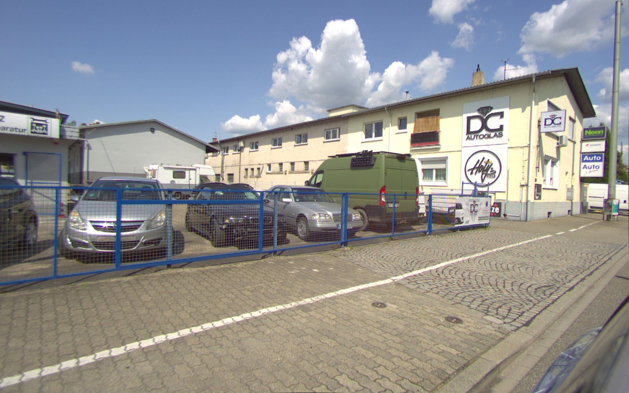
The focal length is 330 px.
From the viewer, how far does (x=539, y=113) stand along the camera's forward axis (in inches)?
652

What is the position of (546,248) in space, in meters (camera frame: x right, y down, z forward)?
(6.16, 1.40, 8.48)

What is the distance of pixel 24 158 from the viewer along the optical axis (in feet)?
35.9

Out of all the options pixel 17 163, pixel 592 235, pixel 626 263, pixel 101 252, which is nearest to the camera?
pixel 101 252

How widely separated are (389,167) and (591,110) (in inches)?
892

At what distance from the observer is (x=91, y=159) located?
28.4 m

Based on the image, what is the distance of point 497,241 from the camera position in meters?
9.53

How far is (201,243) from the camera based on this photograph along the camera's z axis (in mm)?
7591

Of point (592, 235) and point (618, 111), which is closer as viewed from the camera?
point (592, 235)

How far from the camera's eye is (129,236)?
5.45 m

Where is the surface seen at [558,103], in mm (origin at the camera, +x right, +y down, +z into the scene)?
(14419, -4969, 18928)

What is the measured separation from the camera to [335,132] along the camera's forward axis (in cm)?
3174

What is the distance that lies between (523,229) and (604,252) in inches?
170

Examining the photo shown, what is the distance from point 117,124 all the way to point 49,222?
98.0 ft

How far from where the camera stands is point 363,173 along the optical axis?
1077 centimetres

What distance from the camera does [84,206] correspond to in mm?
5661

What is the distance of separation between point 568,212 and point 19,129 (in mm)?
28099

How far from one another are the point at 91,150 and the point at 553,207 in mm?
34689

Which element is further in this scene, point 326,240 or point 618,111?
point 618,111

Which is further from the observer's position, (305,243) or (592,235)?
(592,235)

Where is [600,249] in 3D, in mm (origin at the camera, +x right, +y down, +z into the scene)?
(7830, 1467, 8787)

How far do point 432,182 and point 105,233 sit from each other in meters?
19.4

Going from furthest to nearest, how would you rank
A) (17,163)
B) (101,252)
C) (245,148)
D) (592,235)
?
(245,148)
(592,235)
(17,163)
(101,252)
